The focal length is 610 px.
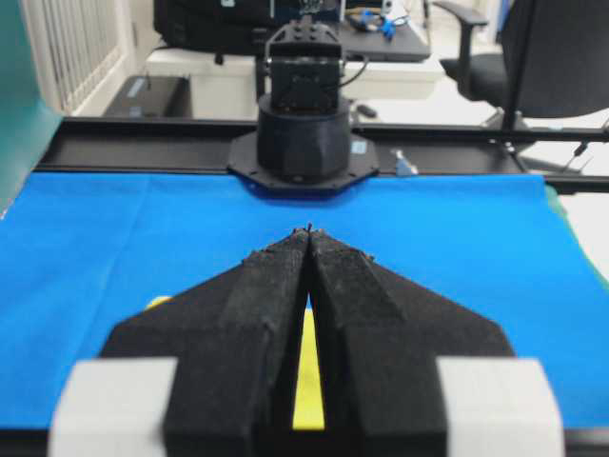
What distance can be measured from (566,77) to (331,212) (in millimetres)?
1163

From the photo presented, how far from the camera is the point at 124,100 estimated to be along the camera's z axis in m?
1.587

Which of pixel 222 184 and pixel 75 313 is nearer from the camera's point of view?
pixel 75 313

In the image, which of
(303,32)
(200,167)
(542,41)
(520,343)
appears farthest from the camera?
(542,41)

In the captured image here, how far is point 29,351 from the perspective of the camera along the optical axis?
53.9 cm

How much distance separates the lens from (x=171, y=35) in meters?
1.761

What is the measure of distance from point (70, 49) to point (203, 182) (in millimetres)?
792

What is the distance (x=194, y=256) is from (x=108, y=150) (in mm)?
313

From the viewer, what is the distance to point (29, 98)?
33.87 inches

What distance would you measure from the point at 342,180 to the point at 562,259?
0.276 meters

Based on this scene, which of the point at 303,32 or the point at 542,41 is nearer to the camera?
the point at 303,32

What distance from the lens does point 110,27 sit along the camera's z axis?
1.706 m

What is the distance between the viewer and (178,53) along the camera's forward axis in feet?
5.810

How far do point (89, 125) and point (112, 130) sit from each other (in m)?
0.037

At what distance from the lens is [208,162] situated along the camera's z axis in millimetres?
859

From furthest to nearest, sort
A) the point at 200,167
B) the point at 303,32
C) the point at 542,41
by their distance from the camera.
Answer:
the point at 542,41 > the point at 200,167 > the point at 303,32

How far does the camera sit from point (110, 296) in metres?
0.607

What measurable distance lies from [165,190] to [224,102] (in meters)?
1.035

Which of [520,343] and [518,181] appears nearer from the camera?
[520,343]

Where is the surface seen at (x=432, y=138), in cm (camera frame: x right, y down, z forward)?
(21.4, -13.3, 93.2)

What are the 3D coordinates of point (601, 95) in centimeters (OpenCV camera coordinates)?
(83.7, -35.1, 163.5)

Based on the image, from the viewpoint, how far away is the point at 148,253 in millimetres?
669

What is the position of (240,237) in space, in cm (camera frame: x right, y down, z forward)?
(-6.1, 1.5, 69.4)
